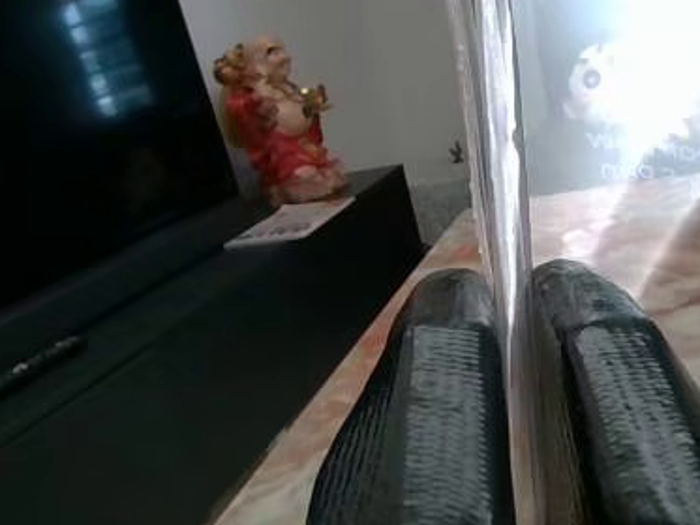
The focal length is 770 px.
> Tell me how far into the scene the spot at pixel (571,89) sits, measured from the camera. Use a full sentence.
The distance between the lens and the spot at pixel (571,89) is 14 centimetres.
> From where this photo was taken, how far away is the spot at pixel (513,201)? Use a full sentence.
From the lens, the spot at pixel (513,201) is about 9 centimetres away.
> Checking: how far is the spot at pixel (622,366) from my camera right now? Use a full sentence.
In this image, the depth of the spot at pixel (622,366) is roughly 6 centimetres.
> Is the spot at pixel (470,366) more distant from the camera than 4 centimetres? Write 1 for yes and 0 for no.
1
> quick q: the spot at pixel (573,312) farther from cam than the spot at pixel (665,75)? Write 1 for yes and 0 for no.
0
